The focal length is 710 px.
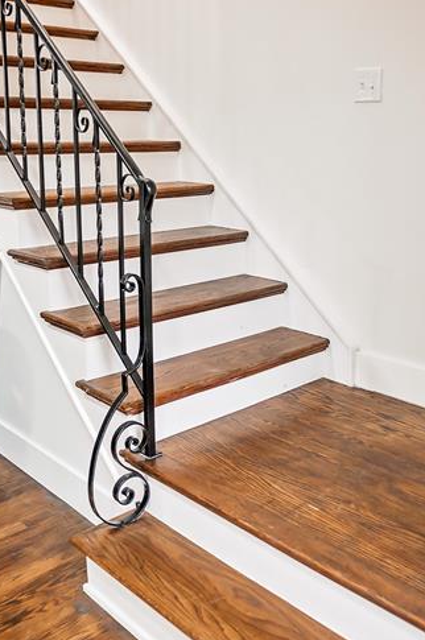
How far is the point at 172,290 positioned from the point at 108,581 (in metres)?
1.15

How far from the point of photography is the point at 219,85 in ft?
10.1

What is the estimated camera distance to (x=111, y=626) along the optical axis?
2.00 m

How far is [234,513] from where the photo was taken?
190 cm

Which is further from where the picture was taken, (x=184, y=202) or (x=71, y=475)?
(x=184, y=202)

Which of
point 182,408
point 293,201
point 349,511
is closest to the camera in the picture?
point 349,511

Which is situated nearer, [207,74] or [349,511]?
[349,511]

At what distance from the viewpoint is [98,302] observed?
2.27 m

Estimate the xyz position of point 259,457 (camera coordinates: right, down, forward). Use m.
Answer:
(0.14, 0.41, 2.21)

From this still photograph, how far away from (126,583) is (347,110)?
1755 mm

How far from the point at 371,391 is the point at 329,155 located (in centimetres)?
92

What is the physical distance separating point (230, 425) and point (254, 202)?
106 centimetres

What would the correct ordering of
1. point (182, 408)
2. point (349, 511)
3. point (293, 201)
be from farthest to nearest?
point (293, 201)
point (182, 408)
point (349, 511)

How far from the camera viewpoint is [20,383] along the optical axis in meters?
2.75

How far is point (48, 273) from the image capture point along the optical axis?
2481mm

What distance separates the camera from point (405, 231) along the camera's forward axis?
98.4 inches

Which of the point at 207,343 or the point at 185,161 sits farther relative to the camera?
the point at 185,161

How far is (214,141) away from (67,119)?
2.24 feet

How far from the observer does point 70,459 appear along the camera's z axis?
8.30 feet

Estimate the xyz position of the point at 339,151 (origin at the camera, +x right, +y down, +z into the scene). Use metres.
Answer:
(0.48, -0.64, 2.65)

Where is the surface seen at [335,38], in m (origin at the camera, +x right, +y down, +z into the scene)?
(0.46, -1.04, 2.56)

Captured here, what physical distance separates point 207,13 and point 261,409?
1.75 meters

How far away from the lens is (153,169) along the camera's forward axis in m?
3.26
